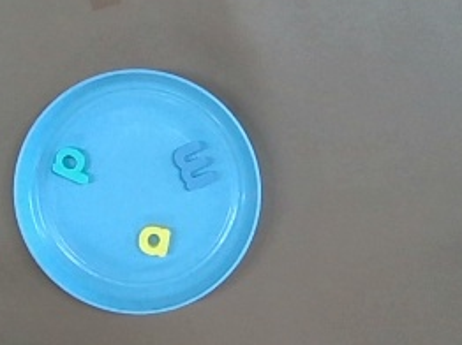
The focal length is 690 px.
Assuming grippers parked at each side edge of the image and the closer one picks things up, will the right gripper pick up the blue plate @ <136, 185>?
Answer:
no
Would pulling the blue plate @ <136, 185> to the left bring it closer to the centre of the photo?
Answer:
no
